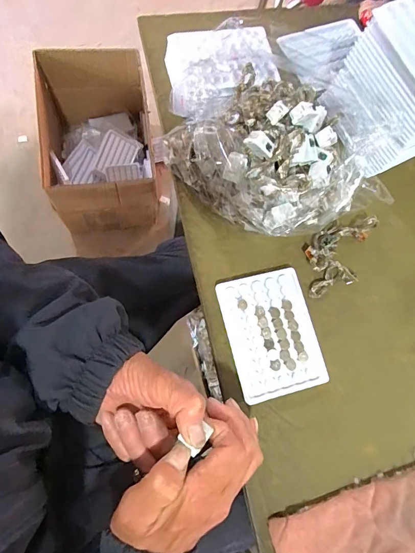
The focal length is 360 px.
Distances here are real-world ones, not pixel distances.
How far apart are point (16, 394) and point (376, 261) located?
40.6cm

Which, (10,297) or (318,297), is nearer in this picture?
(10,297)

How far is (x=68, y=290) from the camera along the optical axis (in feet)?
0.98

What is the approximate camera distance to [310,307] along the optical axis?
40.8 cm

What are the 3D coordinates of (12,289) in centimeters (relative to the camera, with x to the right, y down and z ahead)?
(-15.7, 1.1, 28.6)

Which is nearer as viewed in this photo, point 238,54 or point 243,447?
point 243,447

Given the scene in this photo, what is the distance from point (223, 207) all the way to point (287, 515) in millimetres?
320

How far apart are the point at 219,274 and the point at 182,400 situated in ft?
0.59

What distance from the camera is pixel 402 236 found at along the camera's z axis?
44.9 cm

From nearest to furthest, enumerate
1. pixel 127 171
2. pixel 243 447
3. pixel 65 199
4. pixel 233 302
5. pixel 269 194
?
1. pixel 243 447
2. pixel 269 194
3. pixel 233 302
4. pixel 65 199
5. pixel 127 171

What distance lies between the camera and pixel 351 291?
1.392ft

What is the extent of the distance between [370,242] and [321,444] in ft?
0.80

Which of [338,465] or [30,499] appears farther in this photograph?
[338,465]

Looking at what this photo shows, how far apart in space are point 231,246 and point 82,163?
79.1 centimetres

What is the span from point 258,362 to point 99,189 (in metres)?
0.67

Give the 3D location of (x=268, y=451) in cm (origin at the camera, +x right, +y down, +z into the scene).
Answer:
(6.3, 17.9, 36.5)

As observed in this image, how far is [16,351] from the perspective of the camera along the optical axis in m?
0.28

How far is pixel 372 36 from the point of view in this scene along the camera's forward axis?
386mm

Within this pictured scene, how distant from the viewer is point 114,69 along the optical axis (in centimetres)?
104.3

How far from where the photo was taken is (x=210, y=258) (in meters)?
0.41

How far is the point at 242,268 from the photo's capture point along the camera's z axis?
417 millimetres

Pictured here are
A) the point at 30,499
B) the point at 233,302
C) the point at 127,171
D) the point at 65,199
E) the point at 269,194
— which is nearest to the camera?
the point at 30,499

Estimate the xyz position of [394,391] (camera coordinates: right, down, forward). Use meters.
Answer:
(0.211, 0.129, 0.400)
